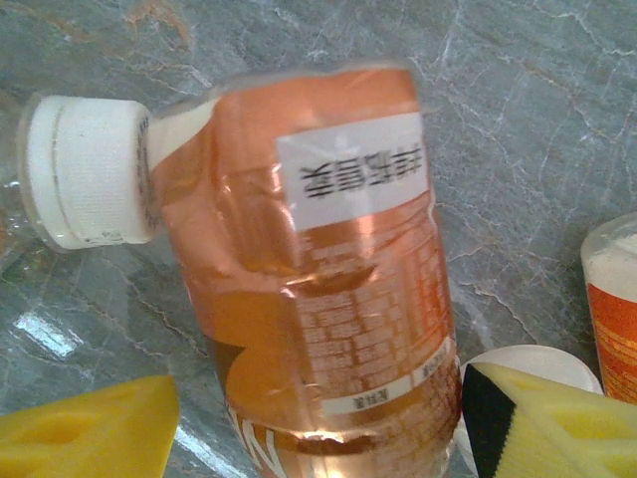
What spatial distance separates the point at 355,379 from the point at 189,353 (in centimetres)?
7.1

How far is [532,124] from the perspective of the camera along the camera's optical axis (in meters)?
0.134

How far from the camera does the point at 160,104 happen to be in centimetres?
11.3

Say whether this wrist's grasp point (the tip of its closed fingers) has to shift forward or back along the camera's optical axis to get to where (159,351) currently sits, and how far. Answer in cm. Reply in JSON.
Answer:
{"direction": "forward", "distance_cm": 2.6}

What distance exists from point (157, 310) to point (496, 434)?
3.72 inches

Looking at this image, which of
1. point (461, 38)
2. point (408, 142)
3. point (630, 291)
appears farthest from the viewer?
point (461, 38)

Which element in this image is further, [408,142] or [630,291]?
[630,291]

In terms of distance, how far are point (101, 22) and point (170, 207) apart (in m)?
0.076

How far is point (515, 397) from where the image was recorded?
0.235 ft

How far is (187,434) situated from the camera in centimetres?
12.3

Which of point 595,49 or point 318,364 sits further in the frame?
point 595,49

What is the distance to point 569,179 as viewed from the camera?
0.139 meters

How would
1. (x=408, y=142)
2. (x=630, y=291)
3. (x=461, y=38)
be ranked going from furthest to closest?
1. (x=461, y=38)
2. (x=630, y=291)
3. (x=408, y=142)

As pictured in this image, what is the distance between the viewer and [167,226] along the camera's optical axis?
0.073m

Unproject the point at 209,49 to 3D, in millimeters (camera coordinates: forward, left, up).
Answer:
(114, 30, 56)

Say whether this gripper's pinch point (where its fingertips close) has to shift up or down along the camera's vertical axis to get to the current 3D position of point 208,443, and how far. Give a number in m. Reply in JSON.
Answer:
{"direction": "down", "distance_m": 0.031}

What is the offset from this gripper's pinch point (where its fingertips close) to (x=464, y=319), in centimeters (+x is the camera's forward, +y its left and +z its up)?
(4.3, -5.2, 0.7)

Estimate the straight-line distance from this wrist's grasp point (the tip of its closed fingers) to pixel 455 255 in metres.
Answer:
0.069

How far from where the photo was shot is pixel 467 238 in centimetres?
13.4

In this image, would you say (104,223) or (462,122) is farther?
(462,122)

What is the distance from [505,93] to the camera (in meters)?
0.132

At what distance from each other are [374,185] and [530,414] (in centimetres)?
4.7

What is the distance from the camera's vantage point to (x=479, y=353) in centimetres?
13.9

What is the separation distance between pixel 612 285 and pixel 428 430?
0.245 ft

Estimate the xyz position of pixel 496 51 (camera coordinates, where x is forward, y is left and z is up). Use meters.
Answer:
(0.130, -0.061, 0.063)

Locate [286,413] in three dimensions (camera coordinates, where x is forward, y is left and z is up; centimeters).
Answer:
(7.2, 0.5, -3.2)

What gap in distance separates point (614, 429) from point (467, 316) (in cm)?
7.3
